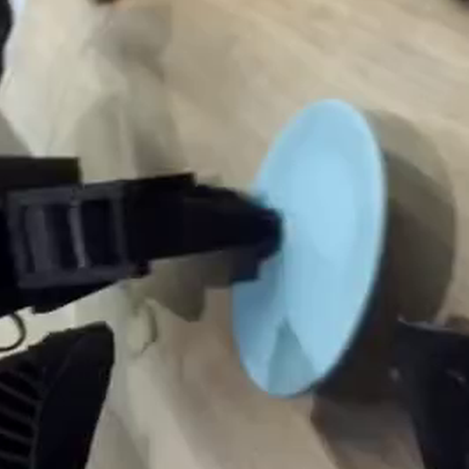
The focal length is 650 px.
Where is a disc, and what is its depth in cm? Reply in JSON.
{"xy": [300, 307], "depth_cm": 24.4}
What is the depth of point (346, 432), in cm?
25.1
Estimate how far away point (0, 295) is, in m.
0.264
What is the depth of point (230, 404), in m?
0.305
